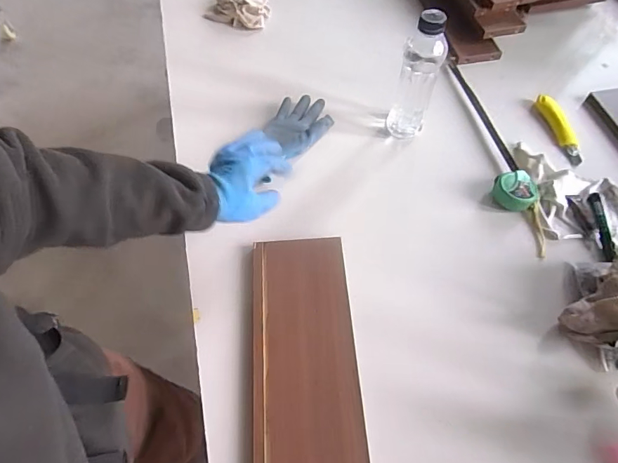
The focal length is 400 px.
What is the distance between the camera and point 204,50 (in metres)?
0.961

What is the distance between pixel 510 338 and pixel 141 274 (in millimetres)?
1400

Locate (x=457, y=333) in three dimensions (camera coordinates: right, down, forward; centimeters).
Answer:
(21.3, 14.7, 57.5)

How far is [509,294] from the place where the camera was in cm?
60.7

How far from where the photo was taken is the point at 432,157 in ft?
2.470

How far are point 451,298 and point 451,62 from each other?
1.839 ft

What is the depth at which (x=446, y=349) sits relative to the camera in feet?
1.855

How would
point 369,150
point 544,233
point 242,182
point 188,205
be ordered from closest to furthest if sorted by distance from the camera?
point 188,205, point 242,182, point 544,233, point 369,150

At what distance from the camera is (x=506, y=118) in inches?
32.79

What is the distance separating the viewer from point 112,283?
156.8 centimetres

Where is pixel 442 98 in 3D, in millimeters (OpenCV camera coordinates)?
(278, -277, 833)

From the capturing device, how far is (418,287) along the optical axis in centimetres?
61.6

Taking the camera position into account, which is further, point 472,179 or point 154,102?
point 154,102

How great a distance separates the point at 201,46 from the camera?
968 mm

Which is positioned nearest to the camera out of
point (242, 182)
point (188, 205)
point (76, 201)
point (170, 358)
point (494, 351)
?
point (76, 201)

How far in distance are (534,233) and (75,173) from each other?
666mm

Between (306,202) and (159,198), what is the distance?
0.976 ft

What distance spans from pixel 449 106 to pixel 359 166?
0.819ft

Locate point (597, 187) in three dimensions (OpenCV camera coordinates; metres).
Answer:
(0.509, -0.078, 0.707)

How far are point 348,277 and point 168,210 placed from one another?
300 millimetres

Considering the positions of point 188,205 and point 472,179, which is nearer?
point 188,205

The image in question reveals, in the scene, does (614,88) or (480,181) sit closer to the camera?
(480,181)

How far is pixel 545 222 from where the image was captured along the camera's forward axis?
672 millimetres
